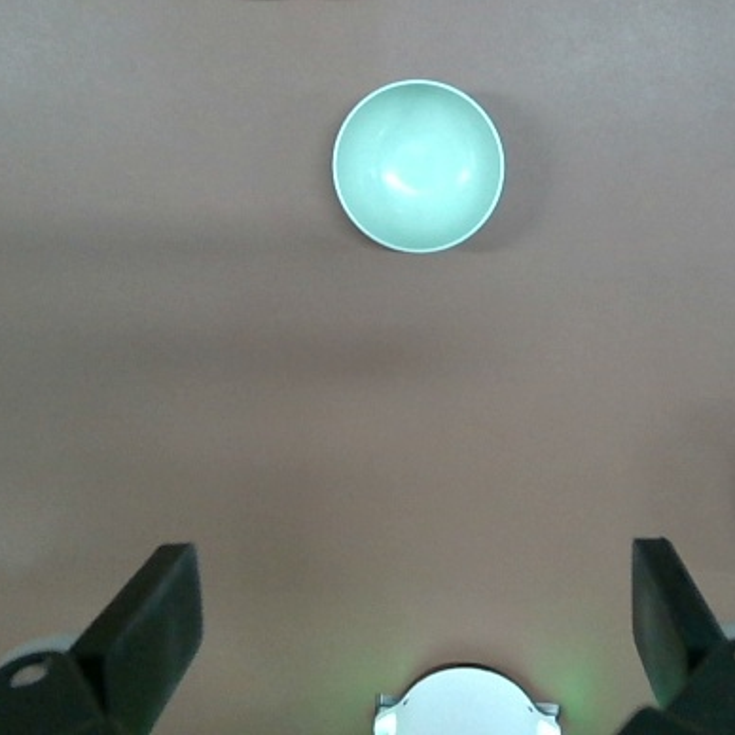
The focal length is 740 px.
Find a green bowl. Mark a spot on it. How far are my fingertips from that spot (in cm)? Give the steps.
Where the fingertips would meet: at (418, 550), depth ~ 16.4 cm
Green bowl: at (417, 158), depth ~ 61.7 cm
Forward = object depth - fingertip depth = 61.7 - 16.4 = 45.3 cm
Right of the fingertips ~ -3.0 cm
Down from the fingertips ~ -16.5 cm
Distance = sqrt(forward**2 + right**2 + down**2) = sqrt(45.3**2 + (-3.0)**2 + (-16.5)**2) = 48.3 cm
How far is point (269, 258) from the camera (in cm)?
65.6
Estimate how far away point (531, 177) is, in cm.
63.3
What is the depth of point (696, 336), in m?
0.655
